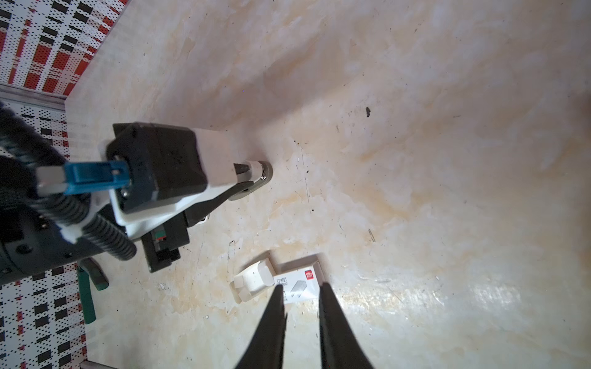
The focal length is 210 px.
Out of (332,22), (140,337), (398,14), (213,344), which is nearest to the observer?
(398,14)

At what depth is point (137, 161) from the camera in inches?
3.35

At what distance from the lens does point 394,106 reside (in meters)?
0.189

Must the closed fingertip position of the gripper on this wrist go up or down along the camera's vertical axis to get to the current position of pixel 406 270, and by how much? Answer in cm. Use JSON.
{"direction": "down", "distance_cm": 2.5}

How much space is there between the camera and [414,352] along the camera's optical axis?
0.593 feet

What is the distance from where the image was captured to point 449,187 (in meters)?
0.169

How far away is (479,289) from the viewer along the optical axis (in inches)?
6.28

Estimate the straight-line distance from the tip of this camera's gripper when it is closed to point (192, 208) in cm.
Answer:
10.8

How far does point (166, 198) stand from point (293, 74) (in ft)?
0.665

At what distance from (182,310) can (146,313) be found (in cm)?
12.4

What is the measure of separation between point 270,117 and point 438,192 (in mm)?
192

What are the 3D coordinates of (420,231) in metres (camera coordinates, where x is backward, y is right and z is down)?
(-0.179, 0.104, 0.041)

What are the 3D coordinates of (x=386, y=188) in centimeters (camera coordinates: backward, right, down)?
(-19.2, 8.0, 0.7)

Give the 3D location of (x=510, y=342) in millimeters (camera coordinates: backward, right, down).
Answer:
(-151, 154, 111)

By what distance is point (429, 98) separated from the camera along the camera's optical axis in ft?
0.576

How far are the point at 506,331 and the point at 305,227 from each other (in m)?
0.176

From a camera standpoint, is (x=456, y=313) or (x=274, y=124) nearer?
(x=456, y=313)

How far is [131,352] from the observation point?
43.0 centimetres

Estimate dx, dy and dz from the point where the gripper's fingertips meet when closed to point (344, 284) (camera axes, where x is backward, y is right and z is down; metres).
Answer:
(-0.117, 0.047, 0.050)

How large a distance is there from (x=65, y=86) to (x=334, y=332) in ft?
3.270

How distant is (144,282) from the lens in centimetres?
40.6

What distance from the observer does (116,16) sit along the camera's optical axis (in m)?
0.512

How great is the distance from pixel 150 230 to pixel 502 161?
25.9cm

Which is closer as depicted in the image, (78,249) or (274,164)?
(78,249)

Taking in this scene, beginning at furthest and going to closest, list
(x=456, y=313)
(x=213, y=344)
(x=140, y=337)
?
(x=140, y=337) > (x=213, y=344) > (x=456, y=313)

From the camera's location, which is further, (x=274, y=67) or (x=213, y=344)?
(x=213, y=344)

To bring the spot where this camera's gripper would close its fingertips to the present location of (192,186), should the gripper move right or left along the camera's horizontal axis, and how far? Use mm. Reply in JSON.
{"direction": "left", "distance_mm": 48}
